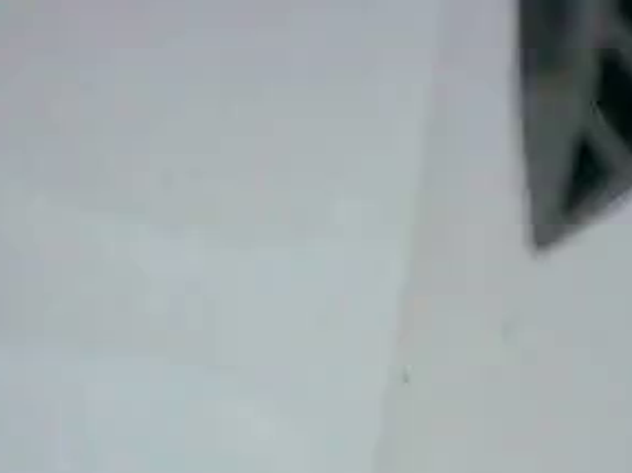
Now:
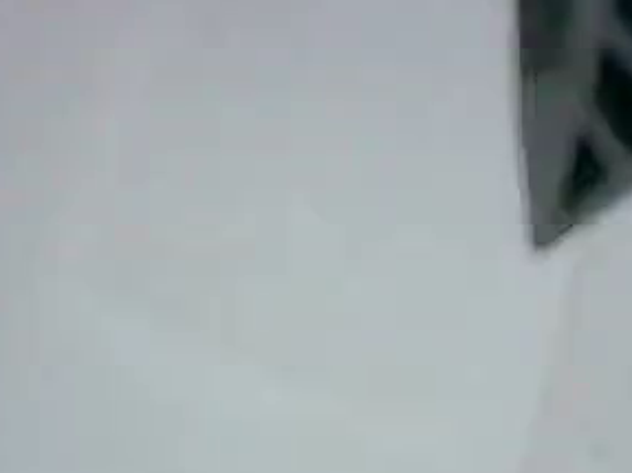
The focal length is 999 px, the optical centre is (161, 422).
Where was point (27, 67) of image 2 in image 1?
[33, 169]
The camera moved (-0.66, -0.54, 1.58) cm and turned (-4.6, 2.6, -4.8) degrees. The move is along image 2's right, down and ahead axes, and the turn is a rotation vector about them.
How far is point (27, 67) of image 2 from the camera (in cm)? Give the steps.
Same point in image 1: (33, 169)
Lens distortion: small
With the camera's turn undone = (33, 169) rotated by (4.6, -2.6, 4.8) degrees = (9, 68)
Shift in x = 9 - 27 = -18 px
Pixels from centre = 9 - 161 = -152 px
Depth = (focal length * move right - pixels from centre * move ahead) / shift = (999 * (-0.66) - (-152) * 1.58) / (-18) = (-659.34 - (-240.16)) / (-18) = -419.18 / (-18) = 23.3 cm
